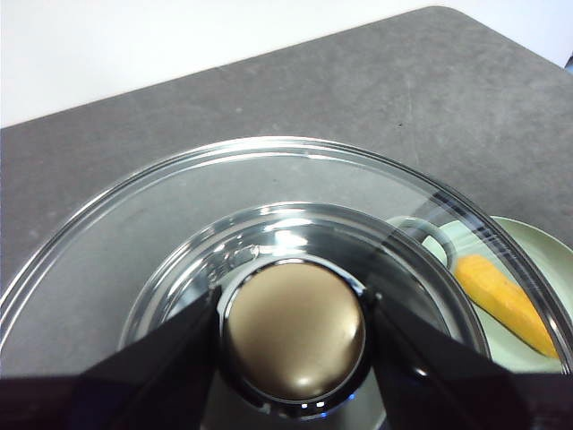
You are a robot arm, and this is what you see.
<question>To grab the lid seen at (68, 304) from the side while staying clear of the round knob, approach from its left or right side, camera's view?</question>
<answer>left</answer>
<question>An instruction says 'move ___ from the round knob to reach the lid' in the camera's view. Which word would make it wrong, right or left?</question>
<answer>right</answer>
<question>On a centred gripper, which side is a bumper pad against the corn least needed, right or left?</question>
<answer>left</answer>
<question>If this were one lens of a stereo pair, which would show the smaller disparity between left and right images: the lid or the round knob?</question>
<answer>the lid</answer>
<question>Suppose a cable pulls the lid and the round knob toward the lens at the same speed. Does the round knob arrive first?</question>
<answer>yes</answer>
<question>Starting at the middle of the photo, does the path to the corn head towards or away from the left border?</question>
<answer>away from</answer>
